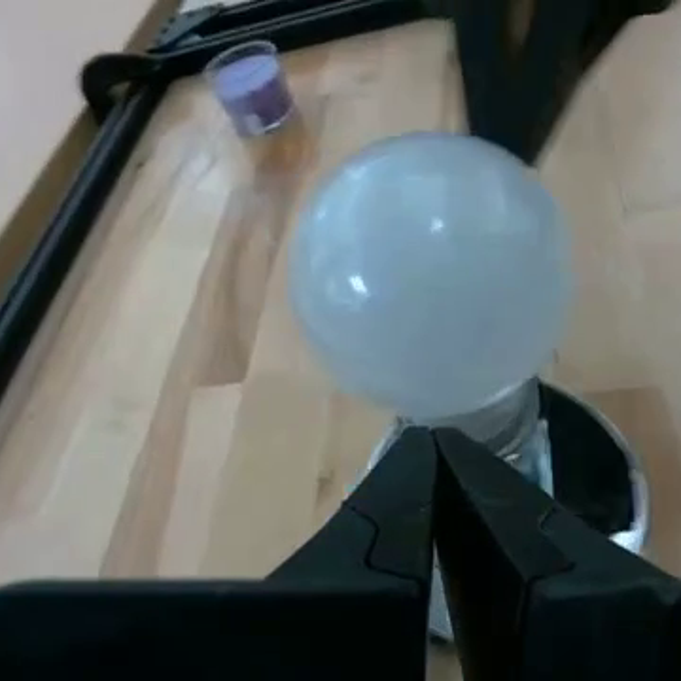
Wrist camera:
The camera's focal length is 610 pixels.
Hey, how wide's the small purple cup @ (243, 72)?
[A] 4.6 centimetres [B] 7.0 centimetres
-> A
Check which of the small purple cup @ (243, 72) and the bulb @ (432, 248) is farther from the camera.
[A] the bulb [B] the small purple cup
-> B
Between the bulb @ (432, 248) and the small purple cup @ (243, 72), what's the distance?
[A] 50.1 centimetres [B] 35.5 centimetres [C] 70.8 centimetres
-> B
